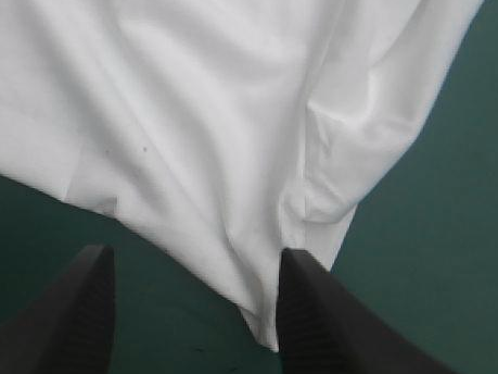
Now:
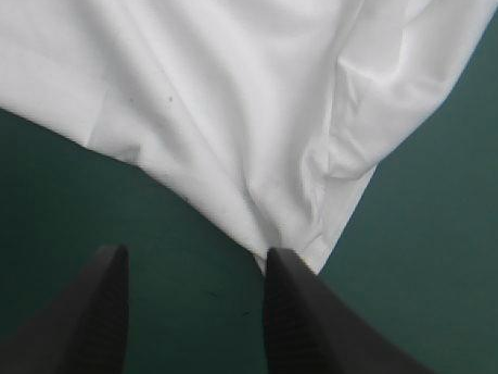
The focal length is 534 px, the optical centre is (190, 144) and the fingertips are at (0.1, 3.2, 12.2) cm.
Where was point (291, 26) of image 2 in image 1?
[260, 73]
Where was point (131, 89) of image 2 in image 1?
[106, 141]
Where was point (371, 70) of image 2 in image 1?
[340, 112]
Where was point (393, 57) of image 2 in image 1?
[361, 98]
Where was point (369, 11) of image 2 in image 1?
[334, 55]
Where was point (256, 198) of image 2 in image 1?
[236, 247]
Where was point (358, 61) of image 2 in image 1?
[327, 104]
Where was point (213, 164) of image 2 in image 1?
[191, 213]
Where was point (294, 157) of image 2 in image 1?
[271, 202]
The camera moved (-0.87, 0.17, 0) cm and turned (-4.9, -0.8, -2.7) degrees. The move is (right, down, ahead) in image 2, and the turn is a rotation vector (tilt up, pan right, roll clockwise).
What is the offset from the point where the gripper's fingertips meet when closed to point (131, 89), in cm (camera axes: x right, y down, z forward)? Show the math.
Same point in image 1: (106, 141)
Lens distortion: small
Without the rotation = (106, 141) rotated by (4.9, 0.8, 2.7) degrees = (115, 91)
Disparity in x = 115 - 131 = -16 px
Pixels from centre = 115 - 190 = -75 px
Depth = (focal length * move right - pixels from centre * move ahead) / disparity = (534 * (-0.87) - (-75) * 0) / (-16) = (-464.58 - 0) / (-16) = -464.58 / (-16) = 29.0 cm
Right of the camera = (x - centre x) * depth / focal length = (131 - 190) * 29.0 / 534 = -3.2 cm
Down from the camera = (y - centre y) * depth / focal length = (89 - 144) * 29.0 / 534 = -3.0 cm
From the fingertips = (right, down, depth) - fingertips = (-3.2, -3.0, 29.0) - (0.1, 3.2, 12.2) = (-3.3, -6.2, 16.8) cm
Would closing now pinch that exact spot? no
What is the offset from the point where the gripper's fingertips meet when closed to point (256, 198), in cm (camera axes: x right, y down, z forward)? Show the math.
Same point in image 1: (236, 247)
Lens distortion: small
Without the rotation = (236, 247) rotated by (4.9, 0.8, 2.7) degrees = (239, 203)
Disparity in x = 239 - 256 = -17 px
Pixels from centre = 239 - 190 = 49 px
Depth = (focal length * move right - pixels from centre * move ahead) / disparity = (534 * (-0.87) - 49 * 0) / (-17) = (-464.58 - 0) / (-17) = -464.58 / (-17) = 27.3 cm
Right of the camera = (x - centre x) * depth / focal length = (256 - 190) * 27.3 / 534 = 3.4 cm
Down from the camera = (y - centre y) * depth / focal length = (198 - 144) * 27.3 / 534 = 2.8 cm
From the fingertips = (right, down, depth) - fingertips = (3.4, 2.8, 27.3) - (0.1, 3.2, 12.2) = (3.3, -0.4, 15.1) cm
Would closing now pinch that exact spot? no
